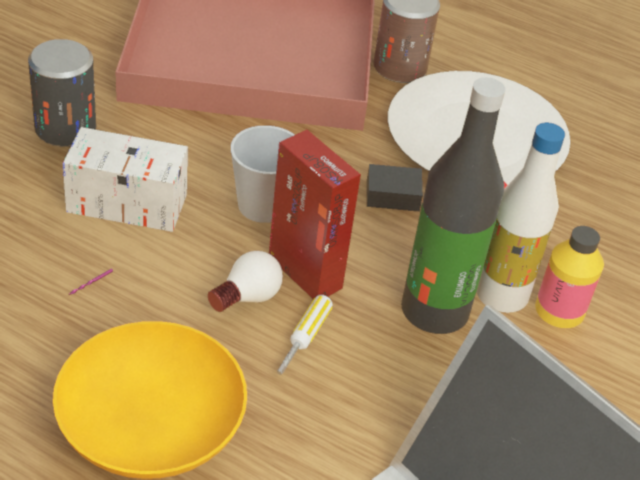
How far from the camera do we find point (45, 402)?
1.152 m

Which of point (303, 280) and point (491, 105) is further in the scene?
point (303, 280)

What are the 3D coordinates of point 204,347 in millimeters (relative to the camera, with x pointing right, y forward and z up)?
(-115, 1175, -107)

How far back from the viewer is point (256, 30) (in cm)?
163.0

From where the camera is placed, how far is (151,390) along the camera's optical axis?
1.169 m

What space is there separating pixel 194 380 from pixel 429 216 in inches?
11.20

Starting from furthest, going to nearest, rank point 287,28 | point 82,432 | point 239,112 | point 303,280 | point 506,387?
point 287,28, point 239,112, point 303,280, point 82,432, point 506,387

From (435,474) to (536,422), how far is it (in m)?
0.120

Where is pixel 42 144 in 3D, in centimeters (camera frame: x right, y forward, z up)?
(-33.4, 142.2, 11.5)

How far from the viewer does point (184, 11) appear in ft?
5.399

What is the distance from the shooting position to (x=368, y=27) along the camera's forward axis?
1661 mm

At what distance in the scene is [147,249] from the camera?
4.309 ft

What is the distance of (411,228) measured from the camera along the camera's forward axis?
137.9 cm

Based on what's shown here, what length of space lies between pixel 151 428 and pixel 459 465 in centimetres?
29.6

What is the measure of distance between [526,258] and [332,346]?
0.733 feet

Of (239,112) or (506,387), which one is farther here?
(239,112)

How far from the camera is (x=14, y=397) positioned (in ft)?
3.782

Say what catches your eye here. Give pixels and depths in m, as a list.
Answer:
- can (405, 39): 1.527 m
- screwdriver (307, 327): 1.227 m
